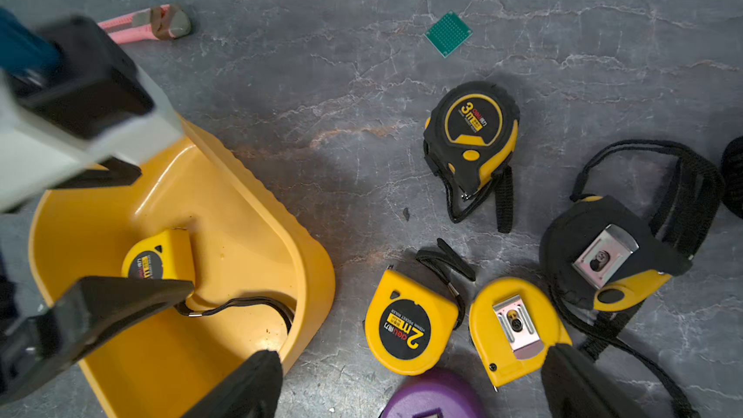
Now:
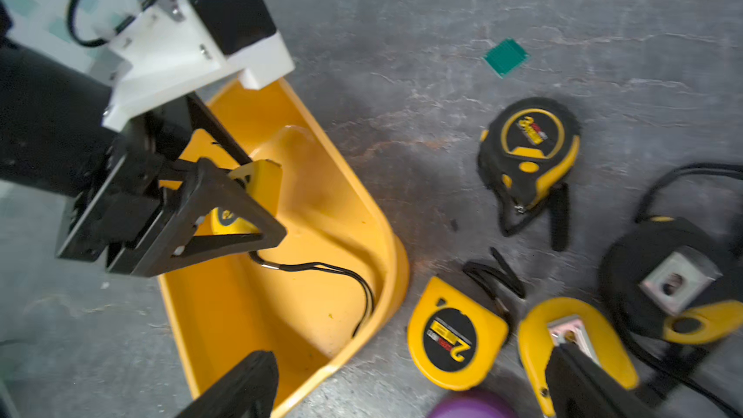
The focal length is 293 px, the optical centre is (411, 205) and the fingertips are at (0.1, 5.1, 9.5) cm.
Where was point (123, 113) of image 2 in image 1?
out of view
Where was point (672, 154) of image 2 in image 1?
[605, 130]
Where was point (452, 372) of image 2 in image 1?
[409, 359]
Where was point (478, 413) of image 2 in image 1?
[433, 394]
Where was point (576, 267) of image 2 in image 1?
[521, 246]
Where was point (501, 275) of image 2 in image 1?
[451, 261]
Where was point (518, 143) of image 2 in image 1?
[460, 131]
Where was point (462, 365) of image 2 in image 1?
[418, 352]
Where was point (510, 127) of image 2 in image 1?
[452, 115]
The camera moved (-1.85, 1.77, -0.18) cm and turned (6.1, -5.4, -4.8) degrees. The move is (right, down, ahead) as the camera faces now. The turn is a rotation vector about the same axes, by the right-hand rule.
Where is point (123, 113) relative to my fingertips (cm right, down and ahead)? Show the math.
In image 1: out of view, so can't triangulate
Depth by eye ≈ 14.2 cm
Right of the camera ≈ -14.0 cm
Down from the camera ≈ -4.1 cm
From the fingertips = (right, down, depth) − fingertips = (-14.0, -4.1, 14.2) − (0.1, 5.1, 9.5) = (-14.1, -9.2, 4.7) cm
Would the fingertips close on that exact spot? no
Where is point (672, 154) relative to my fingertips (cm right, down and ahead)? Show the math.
In image 1: (605, 130)
Lens distortion: small
With the camera's turn undone = (605, 130) rotated by (-6.1, 5.4, 4.8) degrees = (648, 177)
Disparity in x = 648 − 672 = -24 px
Pixels from centre = 648 − 411 = 237 px
Depth = (focal length × move right − pixels from centre × move ahead) ÷ disparity = (293 × (-1.85) − 237 × (-0.18)) ÷ (-24) = (-542.05 − (-42.66)) ÷ (-24) = -499.39 ÷ (-24) = 20.8 cm
Right of the camera ≈ 18.6 cm
Down from the camera ≈ -3.4 cm
From the fingertips = (right, down, depth) − fingertips = (18.6, -3.4, 20.8) − (0.1, 5.1, 9.5) = (18.5, -8.5, 11.3) cm
Would the fingertips close on that exact spot? no
